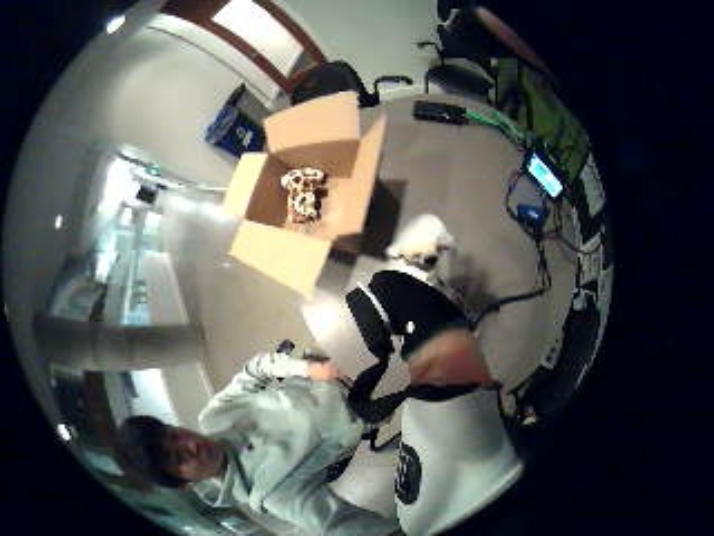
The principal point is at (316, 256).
> Let me know how far beyond point [320, 249] point [259, 177] sits along the viewing direction.
[A] 22 centimetres
[B] 14 centimetres
[C] 33 centimetres
[B] 14 centimetres
> I want to know how far point [195, 391] is from point [320, 249].
[A] 1080 centimetres
[B] 308 centimetres
[C] 577 centimetres
[B] 308 centimetres
> Check the photo: how much farther is point [210, 378] than point [311, 282]?
[A] 174 centimetres
[B] 119 centimetres
[A] 174 centimetres
> the depth at point [195, 391]?
[A] 813 centimetres
[B] 1748 centimetres
[C] 176 centimetres
[D] 378 centimetres
[C] 176 centimetres
> In this picture, how far from the camera is point [416, 123]?
[A] 37 centimetres
[B] 77 centimetres
[A] 37 centimetres
> Point [311, 282] and point [259, 177]: distance?
[A] 70 centimetres
[B] 34 centimetres
[B] 34 centimetres
